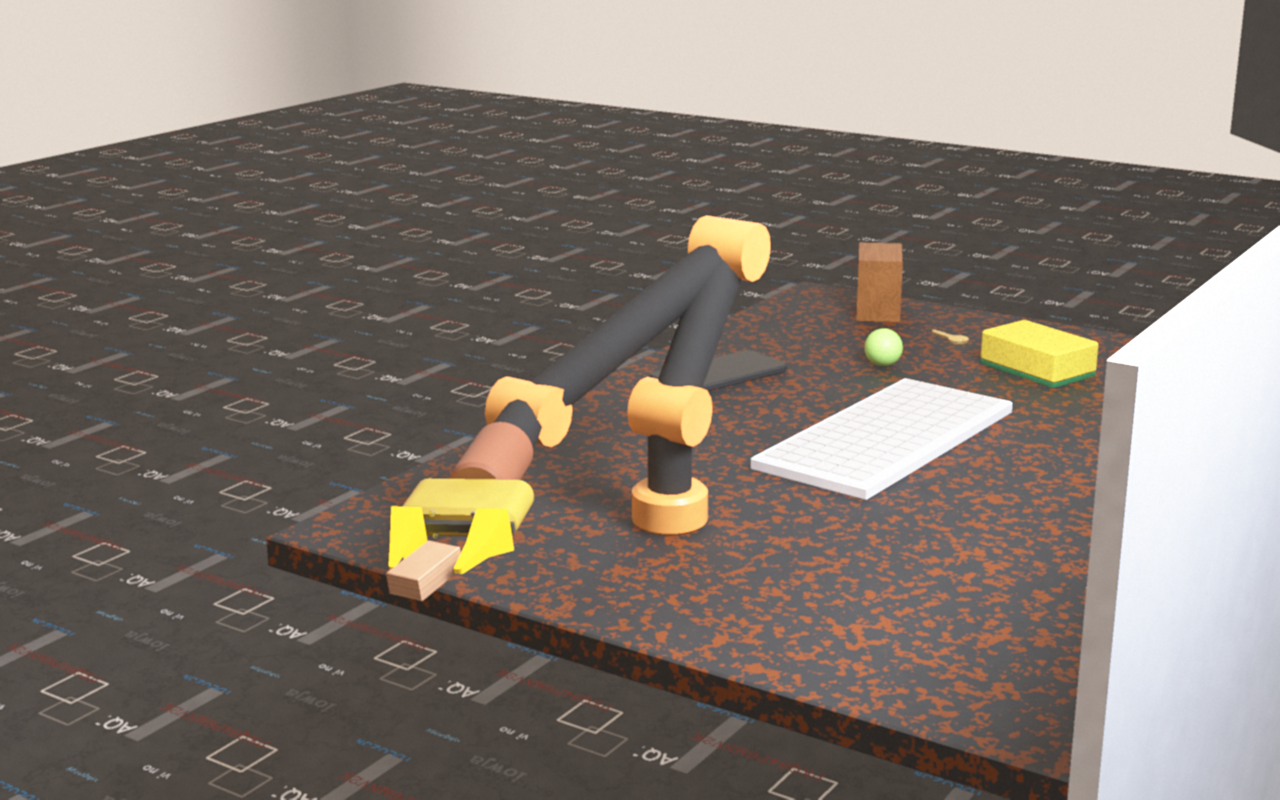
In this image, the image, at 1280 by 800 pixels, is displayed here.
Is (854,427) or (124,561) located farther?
(124,561)

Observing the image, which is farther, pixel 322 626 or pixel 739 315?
pixel 322 626

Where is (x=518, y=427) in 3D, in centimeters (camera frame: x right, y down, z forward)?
(-10.2, 2.3, 146.9)

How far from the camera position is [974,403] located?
1840 millimetres

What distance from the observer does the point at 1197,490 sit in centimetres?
123.4

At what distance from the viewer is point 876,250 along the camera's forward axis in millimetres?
2198

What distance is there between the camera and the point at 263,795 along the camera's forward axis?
94.02 inches

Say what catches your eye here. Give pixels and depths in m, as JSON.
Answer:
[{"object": "block", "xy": [423, 570], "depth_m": 1.276}, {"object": "sponge", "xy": [1039, 353], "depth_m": 1.942}]

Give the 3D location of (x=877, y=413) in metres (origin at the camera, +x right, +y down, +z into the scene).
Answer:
(0.246, 0.014, 1.812)

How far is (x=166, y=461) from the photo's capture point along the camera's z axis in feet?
11.708

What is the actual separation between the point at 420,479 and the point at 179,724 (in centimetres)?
107.2

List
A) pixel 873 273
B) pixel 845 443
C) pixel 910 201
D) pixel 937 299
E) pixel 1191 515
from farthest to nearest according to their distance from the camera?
pixel 910 201 > pixel 937 299 > pixel 873 273 > pixel 845 443 > pixel 1191 515

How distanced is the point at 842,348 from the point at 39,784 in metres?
1.270

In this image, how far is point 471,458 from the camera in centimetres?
140.3

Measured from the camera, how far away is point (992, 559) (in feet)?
4.959

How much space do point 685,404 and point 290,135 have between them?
5.639 metres

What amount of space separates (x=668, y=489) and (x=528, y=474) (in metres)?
0.197

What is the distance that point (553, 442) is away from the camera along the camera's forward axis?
5.004 ft
